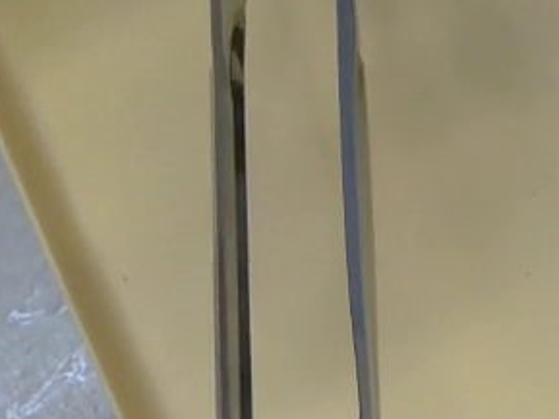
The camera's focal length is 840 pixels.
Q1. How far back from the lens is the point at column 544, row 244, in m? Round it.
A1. The depth is 0.23 m.

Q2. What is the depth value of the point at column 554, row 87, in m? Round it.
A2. About 0.22 m.

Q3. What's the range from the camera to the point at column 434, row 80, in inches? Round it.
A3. Close to 9 in.

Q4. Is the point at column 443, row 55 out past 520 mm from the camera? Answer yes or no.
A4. no

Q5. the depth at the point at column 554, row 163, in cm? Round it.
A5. That's 23 cm.

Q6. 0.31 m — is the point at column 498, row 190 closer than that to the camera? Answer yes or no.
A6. yes

